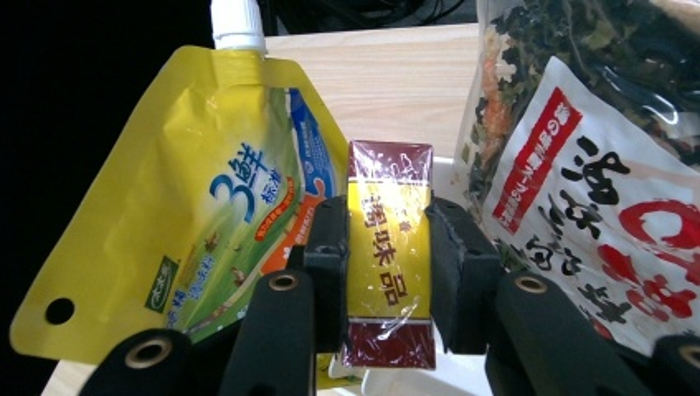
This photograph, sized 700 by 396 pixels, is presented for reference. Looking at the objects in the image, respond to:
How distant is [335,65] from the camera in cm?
39.9

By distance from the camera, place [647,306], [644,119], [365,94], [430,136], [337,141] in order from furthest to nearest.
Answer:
[365,94]
[430,136]
[337,141]
[647,306]
[644,119]

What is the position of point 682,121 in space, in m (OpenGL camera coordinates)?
(0.070, 0.016, -0.075)

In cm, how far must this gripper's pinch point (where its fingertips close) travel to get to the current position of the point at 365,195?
1.4

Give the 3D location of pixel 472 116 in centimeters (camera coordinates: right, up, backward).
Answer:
(4.9, 3.3, -14.3)

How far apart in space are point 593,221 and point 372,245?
0.069 meters

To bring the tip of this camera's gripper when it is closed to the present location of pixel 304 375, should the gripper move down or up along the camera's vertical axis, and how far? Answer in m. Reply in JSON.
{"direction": "down", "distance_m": 0.018}

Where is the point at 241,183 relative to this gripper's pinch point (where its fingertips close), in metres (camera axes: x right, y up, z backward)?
(-0.052, 0.012, -0.032)

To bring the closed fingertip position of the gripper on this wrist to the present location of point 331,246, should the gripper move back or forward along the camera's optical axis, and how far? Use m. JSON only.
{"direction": "back", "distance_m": 0.035}

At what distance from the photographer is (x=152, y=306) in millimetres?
114

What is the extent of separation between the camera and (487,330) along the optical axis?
0.243 feet

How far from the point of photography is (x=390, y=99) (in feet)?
1.145

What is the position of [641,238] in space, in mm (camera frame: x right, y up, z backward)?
(78, -11, -95)

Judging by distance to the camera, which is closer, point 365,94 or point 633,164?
point 633,164

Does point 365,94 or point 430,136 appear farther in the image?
point 365,94

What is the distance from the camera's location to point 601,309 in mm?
128

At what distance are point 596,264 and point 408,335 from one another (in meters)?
0.072

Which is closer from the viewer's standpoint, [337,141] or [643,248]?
[643,248]

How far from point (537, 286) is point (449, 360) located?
195 millimetres

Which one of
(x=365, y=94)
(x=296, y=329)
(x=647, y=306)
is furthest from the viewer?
(x=365, y=94)

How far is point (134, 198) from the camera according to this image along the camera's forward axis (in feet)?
0.350

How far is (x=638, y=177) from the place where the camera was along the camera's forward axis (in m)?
0.087

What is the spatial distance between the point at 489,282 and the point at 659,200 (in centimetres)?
5.0

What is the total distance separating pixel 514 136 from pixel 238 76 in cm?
10.2

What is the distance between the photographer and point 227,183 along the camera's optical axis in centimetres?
14.0

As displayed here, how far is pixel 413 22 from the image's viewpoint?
4.479ft
